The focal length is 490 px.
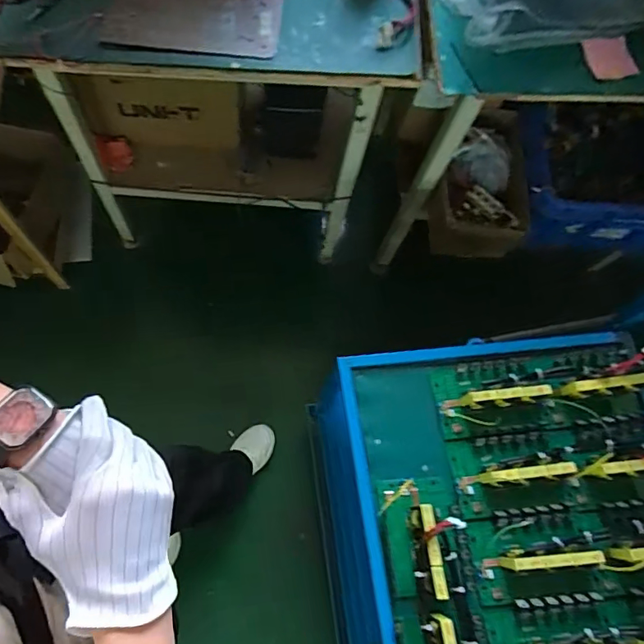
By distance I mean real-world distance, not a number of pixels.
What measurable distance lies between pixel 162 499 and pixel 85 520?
0.063 meters

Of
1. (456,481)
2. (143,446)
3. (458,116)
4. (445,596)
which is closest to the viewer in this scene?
(143,446)

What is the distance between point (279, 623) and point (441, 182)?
1.215 m

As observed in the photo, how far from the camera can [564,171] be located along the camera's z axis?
1.306 meters

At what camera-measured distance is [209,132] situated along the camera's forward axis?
1297mm

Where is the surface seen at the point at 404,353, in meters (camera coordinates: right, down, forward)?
(0.142, 0.064, 0.947)

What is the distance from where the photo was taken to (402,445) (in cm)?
89.2

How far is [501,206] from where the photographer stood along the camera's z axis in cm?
127.7

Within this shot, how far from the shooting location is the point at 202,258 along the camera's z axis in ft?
5.530

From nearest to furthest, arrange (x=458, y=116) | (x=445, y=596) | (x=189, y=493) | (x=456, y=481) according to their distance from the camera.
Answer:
(x=445, y=596)
(x=456, y=481)
(x=189, y=493)
(x=458, y=116)

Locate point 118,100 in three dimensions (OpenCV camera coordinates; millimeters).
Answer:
(-523, -556, 1185)

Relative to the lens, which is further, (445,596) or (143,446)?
(445,596)

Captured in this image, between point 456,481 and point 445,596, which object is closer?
point 445,596

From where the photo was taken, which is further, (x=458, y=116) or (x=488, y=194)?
(x=488, y=194)

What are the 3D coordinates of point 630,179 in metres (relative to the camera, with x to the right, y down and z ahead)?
(0.727, -0.340, 1.333)

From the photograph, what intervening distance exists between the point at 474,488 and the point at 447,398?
160 millimetres

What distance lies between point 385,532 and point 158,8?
1.068 m

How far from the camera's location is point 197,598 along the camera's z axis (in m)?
1.320

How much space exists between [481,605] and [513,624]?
0.166 ft

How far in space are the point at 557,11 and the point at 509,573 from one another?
965 mm

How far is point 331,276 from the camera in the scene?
1711 millimetres

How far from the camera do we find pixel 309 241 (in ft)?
5.441

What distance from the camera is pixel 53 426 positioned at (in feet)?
1.106
